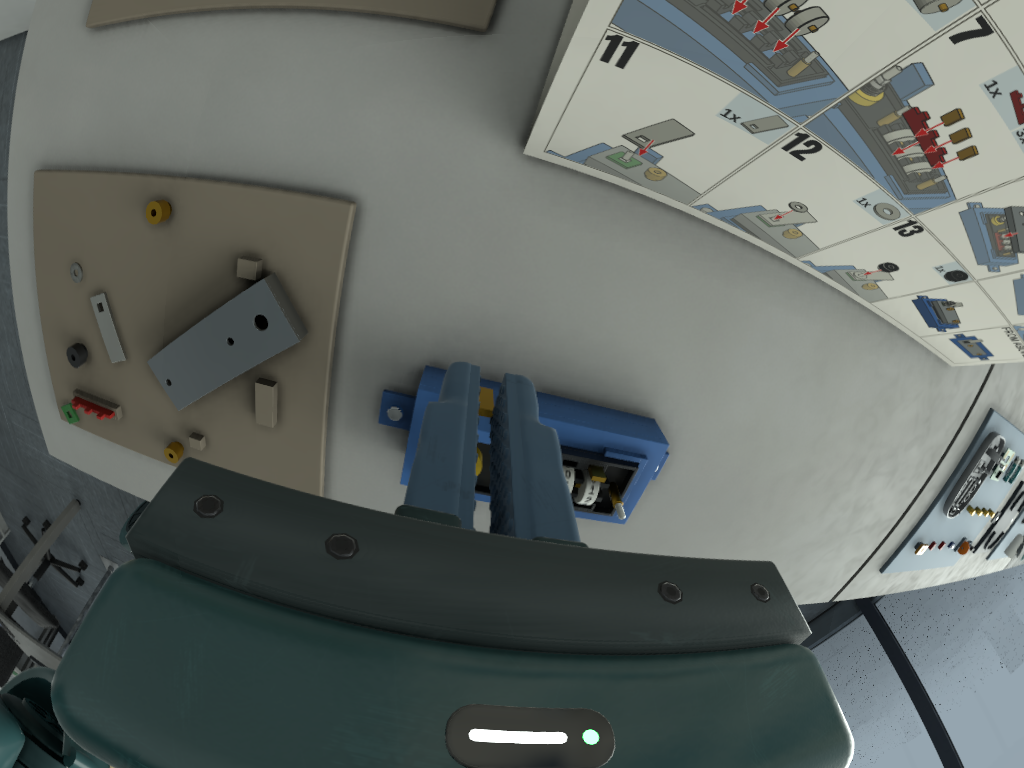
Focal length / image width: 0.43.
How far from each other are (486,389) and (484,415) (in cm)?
1.4

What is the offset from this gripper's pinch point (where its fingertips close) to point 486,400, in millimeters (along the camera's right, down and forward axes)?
(0, 3, 4)

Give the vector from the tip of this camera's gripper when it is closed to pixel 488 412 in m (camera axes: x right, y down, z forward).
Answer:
(0.001, 0.006, 0.000)

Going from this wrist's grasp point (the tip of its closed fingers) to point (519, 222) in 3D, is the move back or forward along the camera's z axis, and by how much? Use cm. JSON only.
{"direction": "forward", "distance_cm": 6.9}

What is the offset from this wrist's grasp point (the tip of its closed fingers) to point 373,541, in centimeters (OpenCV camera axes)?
(-1.0, 1.9, -9.5)

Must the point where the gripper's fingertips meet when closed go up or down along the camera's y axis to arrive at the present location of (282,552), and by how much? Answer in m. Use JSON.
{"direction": "down", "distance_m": 0.019}

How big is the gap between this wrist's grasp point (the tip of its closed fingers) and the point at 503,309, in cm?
10.1

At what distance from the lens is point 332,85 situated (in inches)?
7.11

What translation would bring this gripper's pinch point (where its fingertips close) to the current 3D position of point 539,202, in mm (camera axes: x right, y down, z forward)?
(23, -97, 64)

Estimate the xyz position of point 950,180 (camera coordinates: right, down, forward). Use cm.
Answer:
(17.6, -8.1, 10.2)

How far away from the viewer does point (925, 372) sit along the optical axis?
0.28 m

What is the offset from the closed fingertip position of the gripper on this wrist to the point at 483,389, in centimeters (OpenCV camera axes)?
(-0.1, -0.1, 1.1)

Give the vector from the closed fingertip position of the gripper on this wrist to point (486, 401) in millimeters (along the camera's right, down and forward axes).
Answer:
(0, 3, 4)

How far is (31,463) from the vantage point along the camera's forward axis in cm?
124.0

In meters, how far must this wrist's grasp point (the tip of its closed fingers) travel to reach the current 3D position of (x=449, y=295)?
0.10

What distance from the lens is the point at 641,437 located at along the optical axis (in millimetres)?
253

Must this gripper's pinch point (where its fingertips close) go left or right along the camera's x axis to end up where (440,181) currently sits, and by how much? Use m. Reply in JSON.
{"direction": "left", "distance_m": 0.027}

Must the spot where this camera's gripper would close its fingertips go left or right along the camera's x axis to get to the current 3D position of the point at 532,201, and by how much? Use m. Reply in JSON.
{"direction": "right", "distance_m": 0.020}
